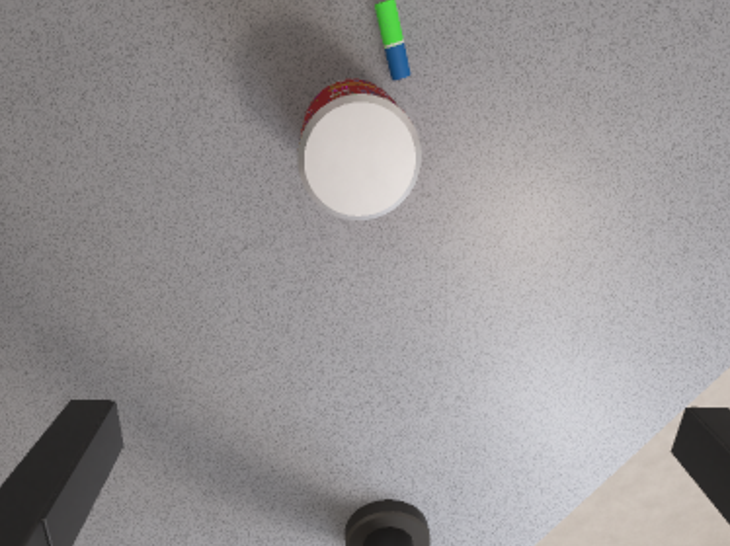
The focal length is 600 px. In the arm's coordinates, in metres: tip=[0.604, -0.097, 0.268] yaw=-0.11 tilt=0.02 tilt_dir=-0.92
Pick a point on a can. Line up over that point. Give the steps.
Can: at (358, 151)
Spot straight below the gripper: (347, 149)
Offset right in the picture ≈ 0.006 m
Offset up in the picture ≈ -0.001 m
Picture right, in the arm's axes = (cos(yaw), sin(yaw)) = (cos(-0.11), sin(-0.11)) = (0.994, -0.110)
Picture up, in the arm's axes = (-sin(yaw), cos(yaw)) = (0.110, 0.994)
Move = offset right * picture right + offset up * picture up = 0.006 * (0.994, -0.110) + (-0.001) * (0.110, 0.994) = (0.006, -0.002) m
Goal = tip + move = (0.604, -0.097) + (0.006, -0.002) = (0.610, -0.099) m
Length of the move = sqrt(0.006^2 + (-0.002)^2) = 0.006 m
Lined up before the move (within 0.02 m)? 0.006 < 0.02, so yes
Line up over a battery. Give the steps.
Battery: at (393, 39)
Spot straight below the gripper: (347, 149)
Offset right in the picture ≈ 0.033 m
Offset up in the picture ≈ 0.056 m
Picture right, in the arm's axes = (cos(yaw), sin(yaw)) = (cos(-0.11), sin(-0.11)) = (0.994, -0.110)
Picture up, in the arm's axes = (-sin(yaw), cos(yaw)) = (0.110, 0.994)
Move = offset right * picture right + offset up * picture up = 0.033 * (0.994, -0.110) + 0.056 * (0.110, 0.994) = (0.039, 0.052) m
Goal = tip + move = (0.604, -0.097) + (0.039, 0.052) = (0.643, -0.045) m
Length of the move = sqrt(0.039^2 + 0.052^2) = 0.065 m
Lined up before the move (within 0.02 m)? 0.065 >= 0.02, so no
